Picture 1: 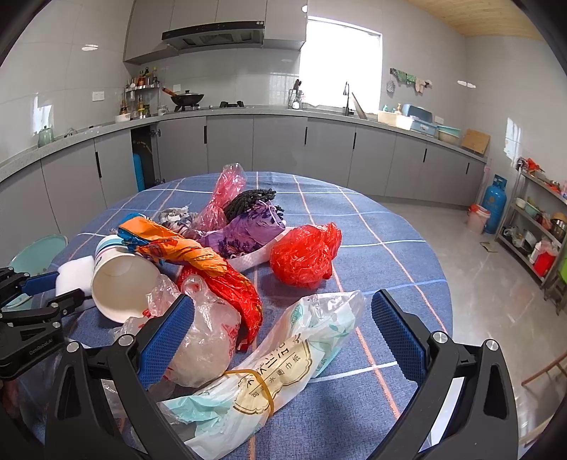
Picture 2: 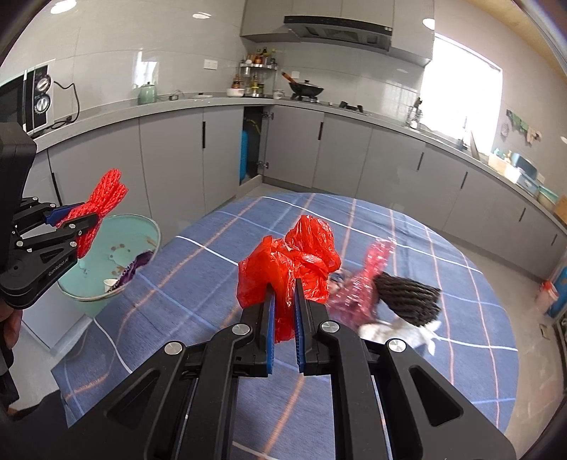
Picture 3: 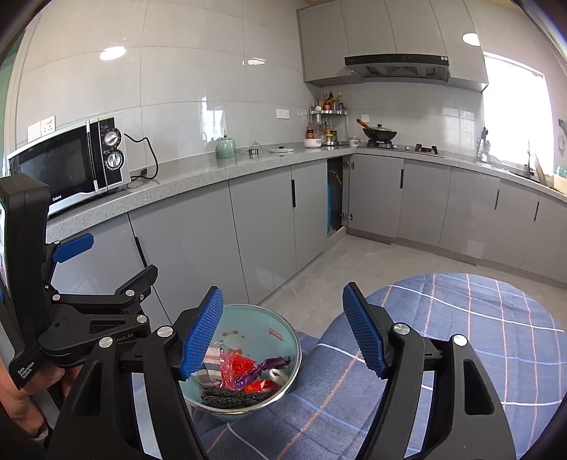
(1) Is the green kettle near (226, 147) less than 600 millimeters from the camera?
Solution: No.
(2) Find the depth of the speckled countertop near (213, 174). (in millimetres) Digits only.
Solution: 712
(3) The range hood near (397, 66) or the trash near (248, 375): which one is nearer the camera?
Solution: trash
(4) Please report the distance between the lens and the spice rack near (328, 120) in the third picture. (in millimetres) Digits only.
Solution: 2138
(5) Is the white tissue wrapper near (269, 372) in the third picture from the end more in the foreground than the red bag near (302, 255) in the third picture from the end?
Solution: Yes.
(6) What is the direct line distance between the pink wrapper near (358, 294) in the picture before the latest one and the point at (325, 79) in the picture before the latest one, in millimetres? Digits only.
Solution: 2260
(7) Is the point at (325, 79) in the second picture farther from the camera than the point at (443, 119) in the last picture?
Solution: Yes.
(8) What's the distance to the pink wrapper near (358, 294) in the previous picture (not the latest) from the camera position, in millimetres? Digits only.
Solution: 212
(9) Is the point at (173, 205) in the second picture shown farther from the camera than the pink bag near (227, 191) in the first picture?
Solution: Yes.
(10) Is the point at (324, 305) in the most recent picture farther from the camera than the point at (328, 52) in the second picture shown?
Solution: No.
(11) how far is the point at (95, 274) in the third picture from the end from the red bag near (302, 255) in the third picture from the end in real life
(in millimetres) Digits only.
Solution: 181
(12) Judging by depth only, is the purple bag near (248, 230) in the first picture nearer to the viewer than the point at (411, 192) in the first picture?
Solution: Yes.
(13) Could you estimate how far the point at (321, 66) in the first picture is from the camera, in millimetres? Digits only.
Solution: 1810
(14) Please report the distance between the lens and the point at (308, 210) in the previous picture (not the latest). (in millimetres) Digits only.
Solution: 418
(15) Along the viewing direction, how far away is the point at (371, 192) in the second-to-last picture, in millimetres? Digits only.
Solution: 1686
